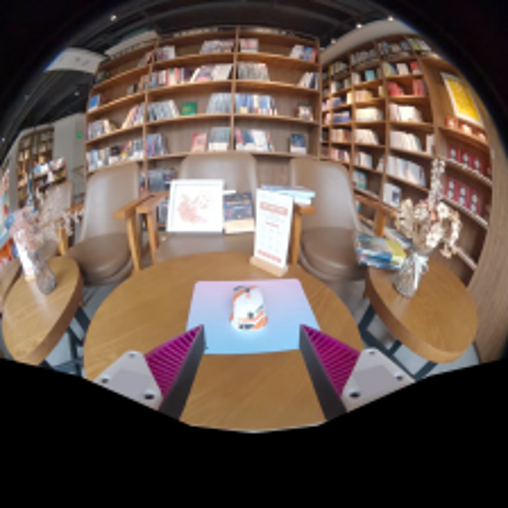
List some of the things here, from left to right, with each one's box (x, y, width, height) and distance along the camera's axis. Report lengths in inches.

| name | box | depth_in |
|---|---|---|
| brown leather chair | [66, 163, 79, 123] | 29.7 |
| round wooden side table | [84, 252, 279, 179] | 10.0 |
| brown leather chair | [138, 152, 121, 111] | 40.5 |
| white picture frame | [166, 179, 59, 55] | 37.8 |
| book | [181, 102, 16, 14] | 59.2 |
| book | [190, 132, 16, 20] | 69.2 |
| book | [209, 127, 20, 25] | 63.1 |
| book | [222, 193, 32, 41] | 38.6 |
| white menu sign | [254, 188, 39, 80] | 18.6 |
| book | [261, 184, 54, 16] | 31.6 |
| brown leather chair | [290, 159, 75, 127] | 33.2 |
| book | [290, 134, 16, 20] | 70.4 |
| book | [356, 231, 50, 32] | 23.7 |
| glass vase | [392, 247, 41, 50] | 16.8 |

